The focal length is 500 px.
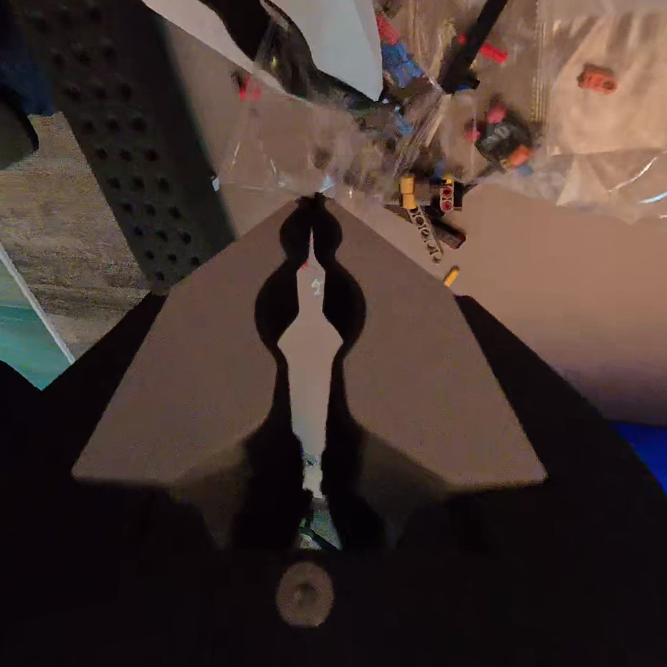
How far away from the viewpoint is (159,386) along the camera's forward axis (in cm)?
7.8

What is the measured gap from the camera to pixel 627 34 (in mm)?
203

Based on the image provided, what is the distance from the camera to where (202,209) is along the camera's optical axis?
1.090ft

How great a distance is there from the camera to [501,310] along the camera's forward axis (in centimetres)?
33.8

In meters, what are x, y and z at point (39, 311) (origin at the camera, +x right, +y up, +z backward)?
(-1.217, 0.114, -2.014)

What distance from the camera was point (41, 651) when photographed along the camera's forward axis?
50 mm

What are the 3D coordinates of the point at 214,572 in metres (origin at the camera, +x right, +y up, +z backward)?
(-0.012, -0.023, -0.055)

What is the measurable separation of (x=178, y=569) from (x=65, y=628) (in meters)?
0.011

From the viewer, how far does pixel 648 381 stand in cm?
34.1

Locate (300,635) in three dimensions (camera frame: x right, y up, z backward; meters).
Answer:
(-0.003, -0.027, -0.052)

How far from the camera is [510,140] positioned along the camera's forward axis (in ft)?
0.808

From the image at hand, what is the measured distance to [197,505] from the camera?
0.070m

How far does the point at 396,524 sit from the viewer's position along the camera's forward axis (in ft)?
0.263
